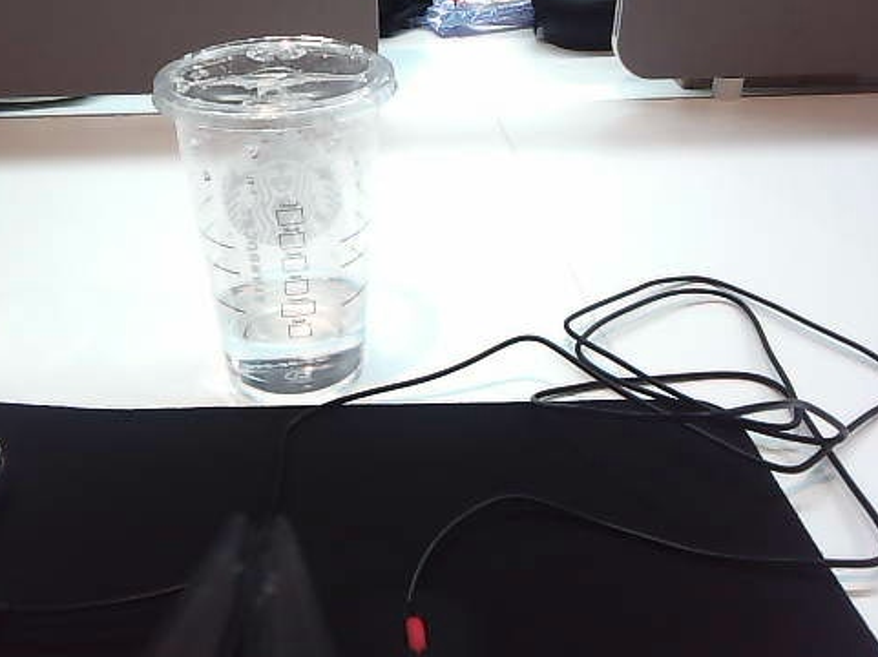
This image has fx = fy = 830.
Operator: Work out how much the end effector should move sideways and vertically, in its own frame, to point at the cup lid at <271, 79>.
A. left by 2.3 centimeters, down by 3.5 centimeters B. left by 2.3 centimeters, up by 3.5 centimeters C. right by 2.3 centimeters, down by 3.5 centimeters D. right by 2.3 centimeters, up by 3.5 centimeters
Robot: A.
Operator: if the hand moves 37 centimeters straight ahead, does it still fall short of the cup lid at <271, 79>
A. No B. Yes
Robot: A.
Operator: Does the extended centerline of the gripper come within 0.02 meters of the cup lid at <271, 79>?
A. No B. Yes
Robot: A.
